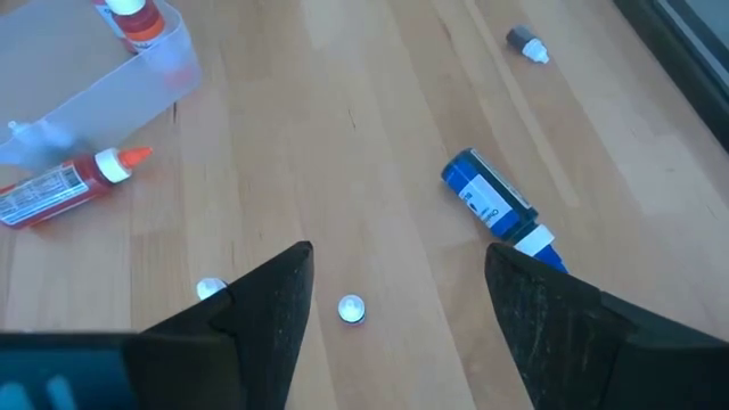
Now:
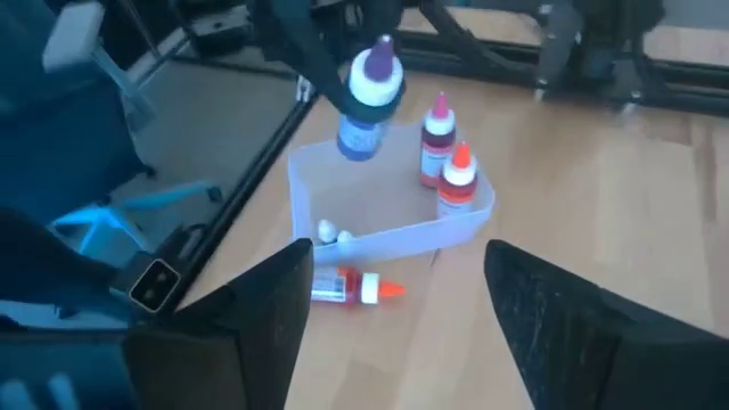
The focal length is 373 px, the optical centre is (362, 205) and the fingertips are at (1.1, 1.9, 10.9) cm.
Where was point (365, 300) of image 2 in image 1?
[112, 179]
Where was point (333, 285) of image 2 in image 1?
[63, 179]
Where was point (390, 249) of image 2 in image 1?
[117, 121]
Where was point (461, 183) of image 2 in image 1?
[134, 11]
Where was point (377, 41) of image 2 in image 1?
out of view
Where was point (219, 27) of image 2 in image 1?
out of view
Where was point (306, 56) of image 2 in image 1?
out of view
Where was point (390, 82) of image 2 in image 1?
out of view
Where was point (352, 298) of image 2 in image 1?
[96, 184]
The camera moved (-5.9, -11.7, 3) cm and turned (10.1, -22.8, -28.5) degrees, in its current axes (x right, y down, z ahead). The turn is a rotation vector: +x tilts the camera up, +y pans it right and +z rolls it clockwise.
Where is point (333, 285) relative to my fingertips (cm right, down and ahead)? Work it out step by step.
Match in image 1: (63, 179)
Lens distortion: small
Corrected for the turn = (63, 179) rotated by (-10.1, 22.8, 28.5) degrees = (277, 162)
Disparity in y = 162 - 285 = -123 px
Pixels from centre = 162 - 205 = -43 px
Depth = (focal length * move down - pixels from centre * move ahead) / disparity = (373 * (-11.7) - (-43) * 3) / (-123) = (-4364.1 - (-129)) / (-123) = -4235.1 / (-123) = 34.4 cm
Right of the camera = (x - centre x) * depth / focal length = (333 - 362) * 34.4 / 373 = -2.7 cm
Down from the camera = (y - centre y) * depth / focal length = (285 - 205) * 34.4 / 373 = 7.4 cm
Offset = (right, down, depth) - fingertips = (-2.7, 7.4, 34.4) - (1.1, 1.9, 10.9) = (-3.8, 5.5, 23.5) cm
Between the fingers? no
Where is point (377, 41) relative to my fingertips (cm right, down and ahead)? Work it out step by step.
Match in image 1: out of view, so can't triangulate
Depth by eye ≈ 17.9 cm
Right of the camera = (x - centre x) * depth / focal length = (377 - 362) * 17.9 / 373 = 0.7 cm
Down from the camera = (y - centre y) * depth / focal length = (41 - 205) * 17.9 / 373 = -7.9 cm
Offset = (right, down, depth) - fingertips = (0.7, -7.9, 17.9) - (1.1, 1.9, 10.9) = (-0.4, -9.8, 7.0) cm
Between the fingers? no
